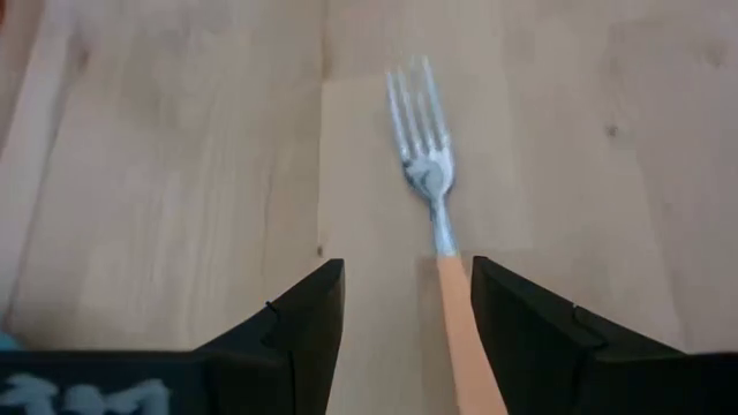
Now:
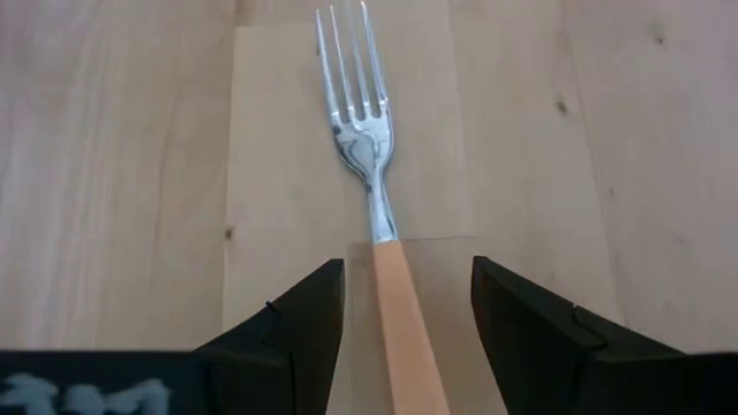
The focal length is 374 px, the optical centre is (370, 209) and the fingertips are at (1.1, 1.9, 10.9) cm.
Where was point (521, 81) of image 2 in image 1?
[571, 111]
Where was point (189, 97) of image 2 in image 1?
[286, 141]
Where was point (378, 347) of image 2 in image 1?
[443, 347]
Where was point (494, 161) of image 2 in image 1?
[546, 183]
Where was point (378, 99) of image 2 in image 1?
[440, 136]
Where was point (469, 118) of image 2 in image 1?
[523, 146]
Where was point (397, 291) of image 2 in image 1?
[457, 299]
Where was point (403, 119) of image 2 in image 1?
[464, 150]
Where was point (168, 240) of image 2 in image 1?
[273, 254]
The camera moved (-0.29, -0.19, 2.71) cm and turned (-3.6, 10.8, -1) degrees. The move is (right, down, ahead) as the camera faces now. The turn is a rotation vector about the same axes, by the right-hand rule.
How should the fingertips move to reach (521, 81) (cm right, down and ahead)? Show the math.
In image 1: (571, 111)
Lens distortion: small
With the camera's turn undone = (571, 111) rotated by (3.6, -10.8, 1) degrees = (492, 97)
Shift in x = 492 - 521 = -29 px
Pixels from centre = 492 - 370 = 122 px
Depth = (focal length * move right - pixels from centre * move ahead) / shift = (374 * (-0.29) - 122 * 2.71) / (-29) = (-108.46 - 330.62) / (-29) = -439.08 / (-29) = 15.1 cm
Right of the camera = (x - centre x) * depth / focal length = (521 - 370) * 15.1 / 374 = 6.1 cm
Down from the camera = (y - centre y) * depth / focal length = (81 - 209) * 15.1 / 374 = -5.2 cm
From the fingertips = (right, down, depth) - fingertips = (6.1, -5.2, 15.1) - (1.1, 1.9, 10.9) = (5.0, -7.1, 4.2) cm
If I closed now, would that point be between the fingertips? no
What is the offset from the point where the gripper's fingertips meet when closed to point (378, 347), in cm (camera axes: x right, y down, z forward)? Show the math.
In image 1: (443, 347)
Lens distortion: small
With the camera's turn undone = (443, 347) rotated by (3.6, -10.8, 1) degrees = (369, 319)
Shift in y = 319 - 347 = -28 px
Pixels from centre = 319 - 209 = 110 px
Depth = (focal length * move down - pixels from centre * move ahead) / shift = (374 * (-0.19) - 110 * 2.71) / (-28) = (-71.06 - 298.1) / (-28) = -369.16 / (-28) = 13.2 cm
Right of the camera = (x - centre x) * depth / focal length = (378 - 370) * 13.2 / 374 = 0.3 cm
Down from the camera = (y - centre y) * depth / focal length = (347 - 209) * 13.2 / 374 = 4.9 cm
From the fingertips = (right, down, depth) - fingertips = (0.3, 4.9, 13.2) - (1.1, 1.9, 10.9) = (-0.8, 3.0, 2.3) cm
If I closed now, would that point be between the fingertips? no
